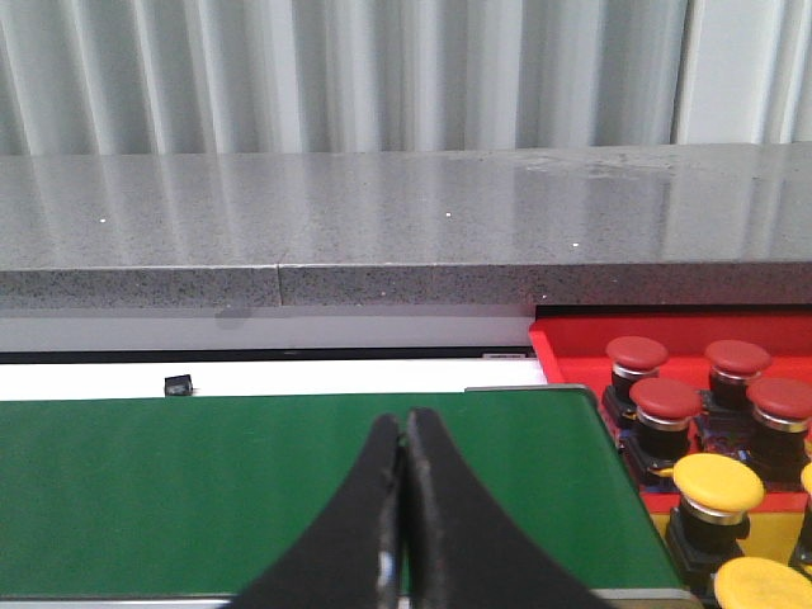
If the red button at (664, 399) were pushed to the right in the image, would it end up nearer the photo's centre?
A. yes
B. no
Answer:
B. no
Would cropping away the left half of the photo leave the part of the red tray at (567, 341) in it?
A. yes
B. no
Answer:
A. yes
